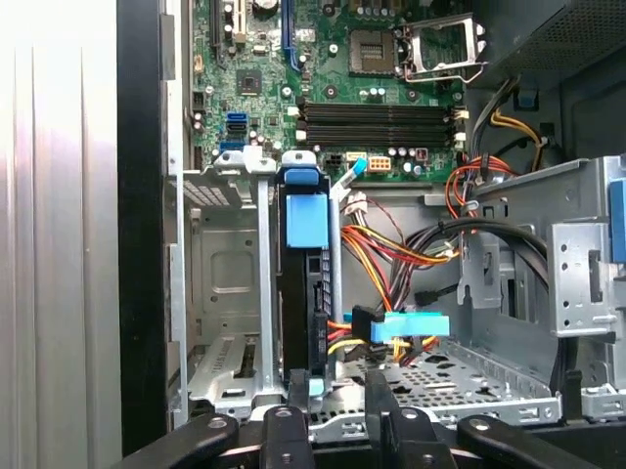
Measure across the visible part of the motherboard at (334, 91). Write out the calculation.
Actual span ~ 24.1 cm
Endpoints: (193, 91), (463, 91)
Apparent span = 463 - 193 = 270 px
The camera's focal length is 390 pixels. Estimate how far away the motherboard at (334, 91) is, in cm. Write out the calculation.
Depth = focal length * actual span / apparent span = 390 * 24.1 / 270 = 34.8 cm
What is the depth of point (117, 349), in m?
0.331
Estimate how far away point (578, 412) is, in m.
0.199
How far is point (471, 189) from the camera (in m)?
0.337
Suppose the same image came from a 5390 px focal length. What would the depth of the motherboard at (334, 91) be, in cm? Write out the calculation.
Depth = focal length * actual span / apparent span = 5390 * 24.1 / 270 = 481.1 cm
